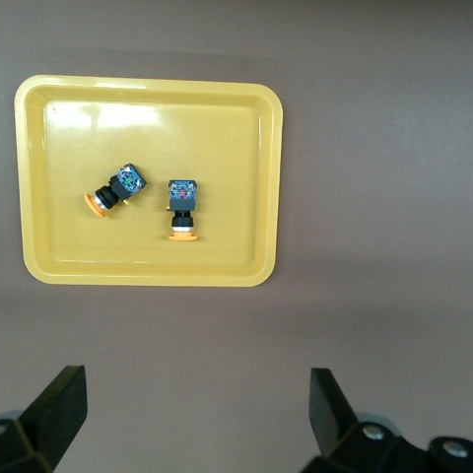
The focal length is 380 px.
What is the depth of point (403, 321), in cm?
56.8
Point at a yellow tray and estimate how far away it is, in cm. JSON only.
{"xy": [212, 133], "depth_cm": 51.0}
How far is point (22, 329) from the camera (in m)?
0.542
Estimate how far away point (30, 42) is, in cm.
48.1
